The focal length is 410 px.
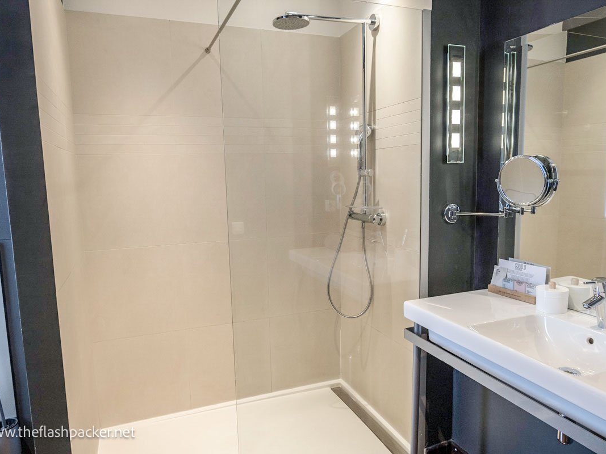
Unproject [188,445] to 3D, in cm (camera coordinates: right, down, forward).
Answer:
(-63, 121, 225)

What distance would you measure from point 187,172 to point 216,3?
1002 mm

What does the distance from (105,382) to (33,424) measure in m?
1.06

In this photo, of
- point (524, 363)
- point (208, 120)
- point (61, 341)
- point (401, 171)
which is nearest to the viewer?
point (524, 363)

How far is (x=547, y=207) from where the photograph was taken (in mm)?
1581

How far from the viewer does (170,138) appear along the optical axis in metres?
2.37

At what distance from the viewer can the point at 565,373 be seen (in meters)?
1.05

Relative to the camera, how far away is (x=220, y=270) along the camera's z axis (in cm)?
252

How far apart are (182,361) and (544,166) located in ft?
7.14

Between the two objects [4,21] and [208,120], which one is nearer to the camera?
[4,21]

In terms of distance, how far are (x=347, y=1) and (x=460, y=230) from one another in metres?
1.08

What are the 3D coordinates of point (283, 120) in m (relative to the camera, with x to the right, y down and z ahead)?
(-0.08, -0.43, 1.67)

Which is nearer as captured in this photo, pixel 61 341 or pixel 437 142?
pixel 61 341

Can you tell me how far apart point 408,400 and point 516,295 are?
2.31ft

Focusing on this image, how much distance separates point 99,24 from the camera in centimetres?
217

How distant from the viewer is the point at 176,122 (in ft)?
7.79

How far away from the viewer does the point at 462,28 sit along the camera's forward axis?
177 cm

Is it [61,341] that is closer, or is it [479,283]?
[61,341]

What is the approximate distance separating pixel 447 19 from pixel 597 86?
2.14ft

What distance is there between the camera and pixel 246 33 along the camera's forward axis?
1661 mm

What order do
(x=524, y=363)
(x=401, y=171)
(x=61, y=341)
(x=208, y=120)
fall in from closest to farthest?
(x=524, y=363)
(x=61, y=341)
(x=401, y=171)
(x=208, y=120)

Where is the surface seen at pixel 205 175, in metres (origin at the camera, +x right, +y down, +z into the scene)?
(-0.58, -0.31, 2.45)

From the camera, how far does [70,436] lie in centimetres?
148
